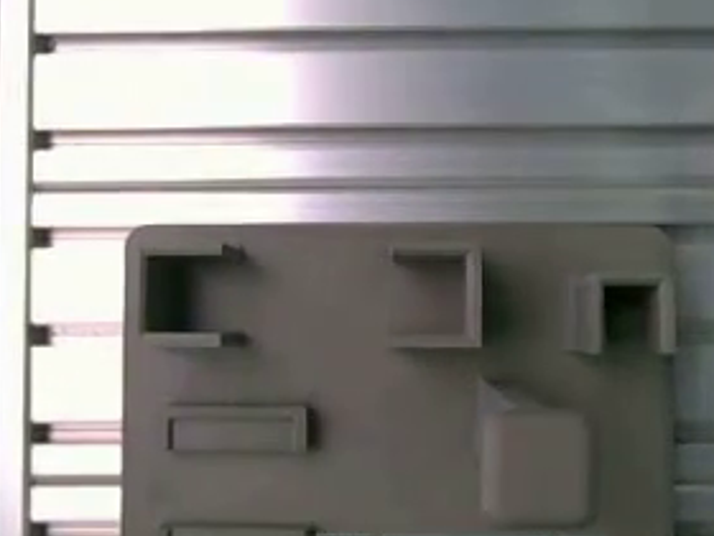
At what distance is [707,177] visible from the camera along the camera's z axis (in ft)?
1.322

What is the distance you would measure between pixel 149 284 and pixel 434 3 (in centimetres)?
16.1

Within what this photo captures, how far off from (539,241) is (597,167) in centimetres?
3.9

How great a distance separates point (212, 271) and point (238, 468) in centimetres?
7.9

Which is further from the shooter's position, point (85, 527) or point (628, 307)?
point (85, 527)

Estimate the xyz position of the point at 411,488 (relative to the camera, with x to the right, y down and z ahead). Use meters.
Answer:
(0.022, 0.087, 0.398)

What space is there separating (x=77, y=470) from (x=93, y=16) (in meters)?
0.186

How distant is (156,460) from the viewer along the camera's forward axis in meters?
0.404

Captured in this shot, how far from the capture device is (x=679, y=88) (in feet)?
1.328

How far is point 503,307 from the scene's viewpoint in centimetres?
40.1

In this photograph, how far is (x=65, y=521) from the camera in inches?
16.35

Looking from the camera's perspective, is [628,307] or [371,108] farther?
[371,108]

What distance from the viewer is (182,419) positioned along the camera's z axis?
15.56 inches

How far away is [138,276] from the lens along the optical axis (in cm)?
36.9

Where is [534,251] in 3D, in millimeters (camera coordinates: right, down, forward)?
(71, -7, 401)

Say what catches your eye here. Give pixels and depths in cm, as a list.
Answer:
- grey fixture (401, 422): 40.0 cm

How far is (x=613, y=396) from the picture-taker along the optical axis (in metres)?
0.396
